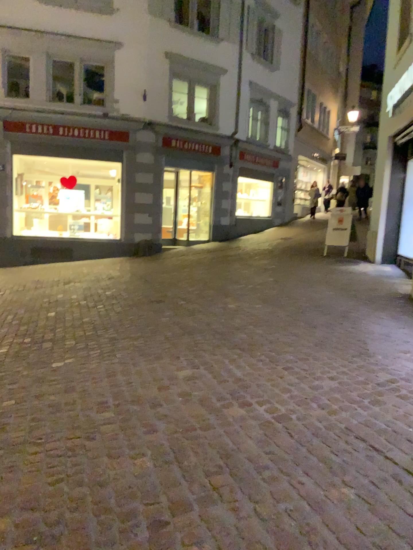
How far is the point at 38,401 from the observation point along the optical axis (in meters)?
3.18

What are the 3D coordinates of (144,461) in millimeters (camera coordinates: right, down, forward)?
(-313, 981, 2316)

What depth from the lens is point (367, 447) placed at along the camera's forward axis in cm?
231

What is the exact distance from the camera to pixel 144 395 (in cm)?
315

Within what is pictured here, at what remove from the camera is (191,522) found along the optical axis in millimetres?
1845

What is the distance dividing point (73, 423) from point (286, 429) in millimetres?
1299

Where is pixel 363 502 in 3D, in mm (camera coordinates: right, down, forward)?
(654, 969, 1889)

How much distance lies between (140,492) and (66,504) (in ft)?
1.06

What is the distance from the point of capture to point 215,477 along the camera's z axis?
2.13 meters

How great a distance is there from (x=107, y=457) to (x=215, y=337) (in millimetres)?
2114

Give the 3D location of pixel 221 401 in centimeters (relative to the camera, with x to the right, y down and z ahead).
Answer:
(10, 86, 296)

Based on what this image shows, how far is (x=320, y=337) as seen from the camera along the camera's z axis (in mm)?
4238

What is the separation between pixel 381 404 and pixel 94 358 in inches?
93.3

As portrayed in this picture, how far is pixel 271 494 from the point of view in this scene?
78.0 inches

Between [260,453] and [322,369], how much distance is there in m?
1.26

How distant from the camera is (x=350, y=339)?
4133 millimetres

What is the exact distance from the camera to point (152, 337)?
4.50 meters
